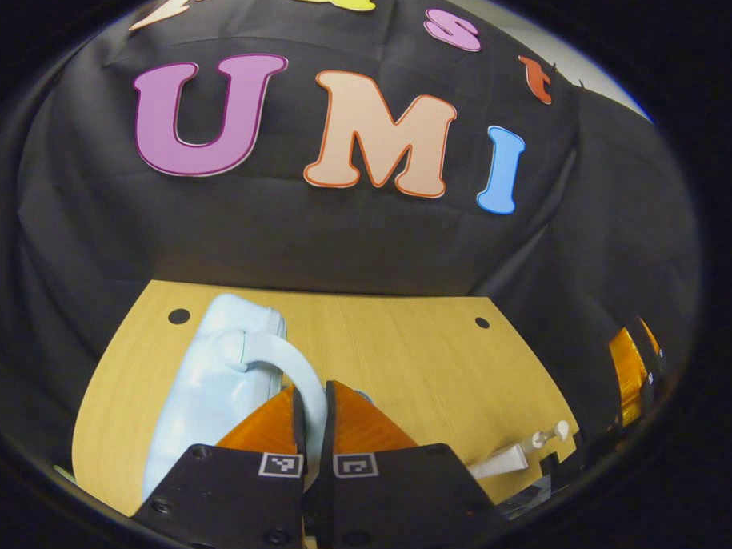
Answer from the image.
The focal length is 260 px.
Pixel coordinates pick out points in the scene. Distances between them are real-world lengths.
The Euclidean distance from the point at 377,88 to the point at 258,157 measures 0.29m.
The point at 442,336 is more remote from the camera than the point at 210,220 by 0.19m.
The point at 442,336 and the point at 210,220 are 0.65m apart.
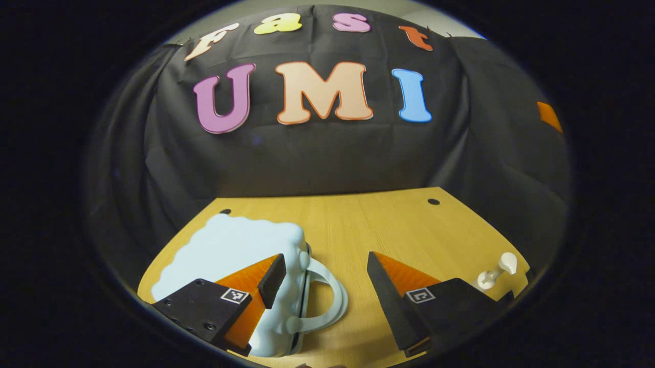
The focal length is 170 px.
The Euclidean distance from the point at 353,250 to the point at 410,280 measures 0.31m.
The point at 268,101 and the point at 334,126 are 0.26m apart.
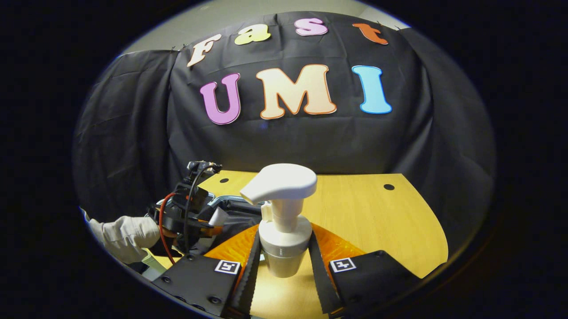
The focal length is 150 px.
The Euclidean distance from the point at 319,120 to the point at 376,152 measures 0.36m.
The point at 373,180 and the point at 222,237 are 0.71m apart.
